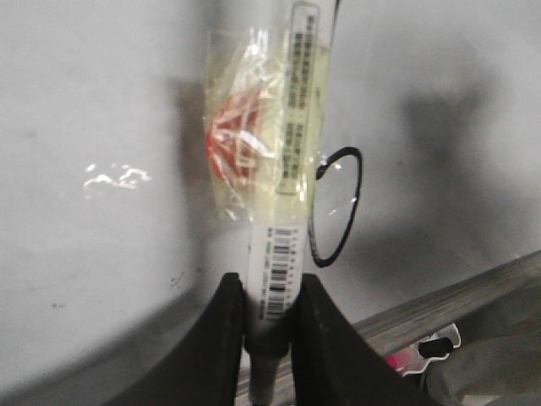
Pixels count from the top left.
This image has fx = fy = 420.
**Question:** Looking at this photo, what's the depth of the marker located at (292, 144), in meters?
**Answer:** 0.091 meters.

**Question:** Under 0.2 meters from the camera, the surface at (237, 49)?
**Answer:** Yes.

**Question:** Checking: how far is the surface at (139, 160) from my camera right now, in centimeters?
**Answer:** 10.8 centimeters.

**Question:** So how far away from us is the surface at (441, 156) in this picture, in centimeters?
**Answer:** 20.8 centimeters.

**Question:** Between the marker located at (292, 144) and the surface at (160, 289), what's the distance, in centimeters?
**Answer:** 5.8 centimeters.

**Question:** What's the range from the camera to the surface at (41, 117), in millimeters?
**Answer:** 92 millimeters.

